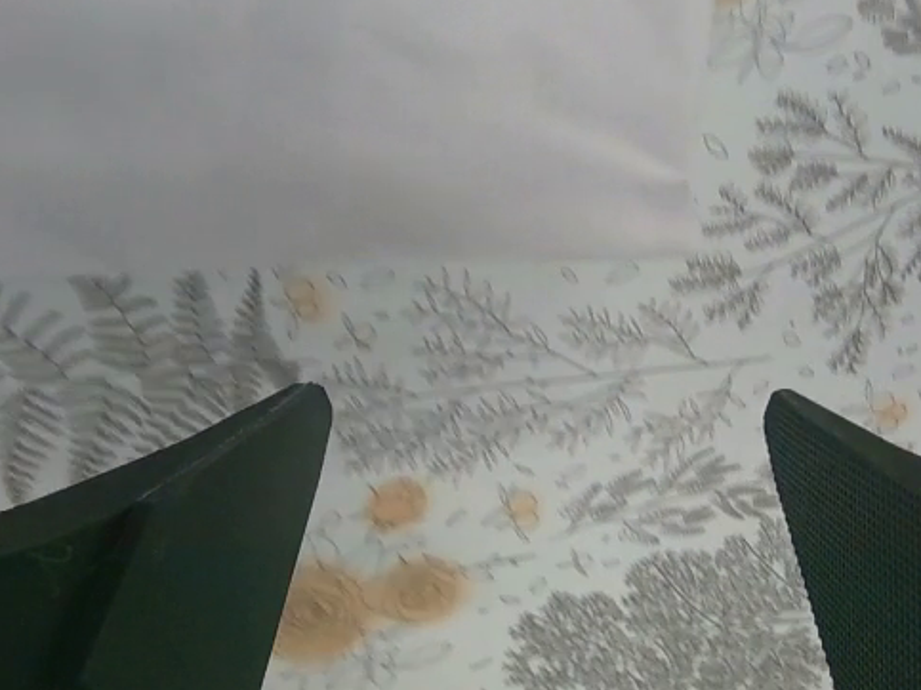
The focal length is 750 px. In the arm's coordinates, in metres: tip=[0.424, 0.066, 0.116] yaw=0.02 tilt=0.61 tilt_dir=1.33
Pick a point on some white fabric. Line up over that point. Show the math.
White fabric: pixel (233, 56)
Where the gripper would land: (490, 278)
Gap right in the picture ≈ -0.072 m
Gap up in the picture ≈ 0.068 m
Picture right, in the arm's axes = (cos(yaw), sin(yaw)) = (cos(0.02), sin(0.02)) = (1.000, 0.020)
Picture up, in the arm's axes = (-sin(yaw), cos(yaw)) = (-0.020, 1.000)
Move = gap right × picture right + gap up × picture up = -0.072 × (1.000, 0.020) + 0.068 × (-0.020, 1.000) = (-0.073, 0.067) m
New position = tip + move = (0.424, 0.066) + (-0.073, 0.067) = (0.351, 0.133) m
Length of the move = √((-0.073)² + 0.067²) = 0.099 m
Lined up before moving (within 0.02 m)? 0.099 ≥ 0.02, so no
